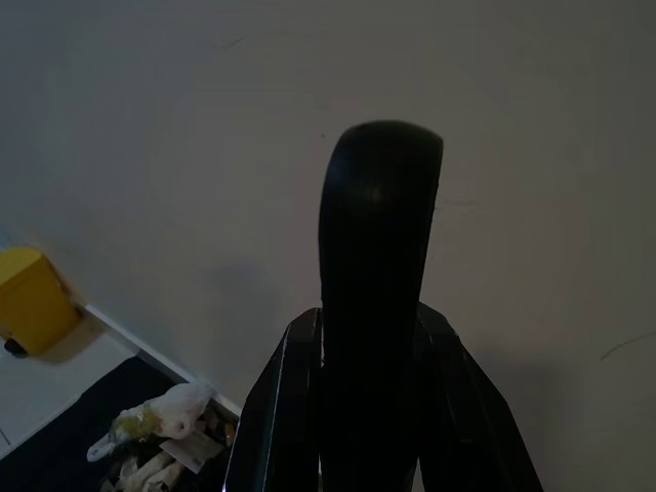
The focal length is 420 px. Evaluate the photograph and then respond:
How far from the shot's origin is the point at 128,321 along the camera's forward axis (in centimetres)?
103.2

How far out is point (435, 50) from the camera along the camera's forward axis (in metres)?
0.226

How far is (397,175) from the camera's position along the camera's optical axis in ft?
0.206

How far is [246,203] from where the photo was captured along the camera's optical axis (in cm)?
41.4

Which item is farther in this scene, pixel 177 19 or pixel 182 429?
pixel 182 429

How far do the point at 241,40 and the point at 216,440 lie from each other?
81.3 centimetres

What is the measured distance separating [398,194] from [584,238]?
216mm

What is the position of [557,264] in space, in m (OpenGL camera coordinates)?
(0.138, -0.014, -0.251)

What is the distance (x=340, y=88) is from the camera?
0.906 ft

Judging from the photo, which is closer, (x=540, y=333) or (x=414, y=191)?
(x=414, y=191)

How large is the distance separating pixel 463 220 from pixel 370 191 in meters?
0.226

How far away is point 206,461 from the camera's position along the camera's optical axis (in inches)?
31.39

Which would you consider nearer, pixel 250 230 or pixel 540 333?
pixel 540 333

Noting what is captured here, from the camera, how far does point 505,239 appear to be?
0.859ft

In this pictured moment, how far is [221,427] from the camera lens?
86.1 cm

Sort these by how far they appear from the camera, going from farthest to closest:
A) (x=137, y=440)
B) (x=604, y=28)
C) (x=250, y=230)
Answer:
1. (x=137, y=440)
2. (x=250, y=230)
3. (x=604, y=28)

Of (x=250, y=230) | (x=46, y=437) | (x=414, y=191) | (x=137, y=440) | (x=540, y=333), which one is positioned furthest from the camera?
(x=46, y=437)

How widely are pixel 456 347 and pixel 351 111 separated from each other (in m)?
0.229

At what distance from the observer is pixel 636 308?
23.7 centimetres

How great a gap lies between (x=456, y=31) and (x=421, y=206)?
7.45 inches

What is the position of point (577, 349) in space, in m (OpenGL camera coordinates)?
(0.165, -0.071, -0.275)

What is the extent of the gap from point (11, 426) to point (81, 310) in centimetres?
35.1

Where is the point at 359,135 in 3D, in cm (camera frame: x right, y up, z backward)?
(0.5, 1.7, -6.8)
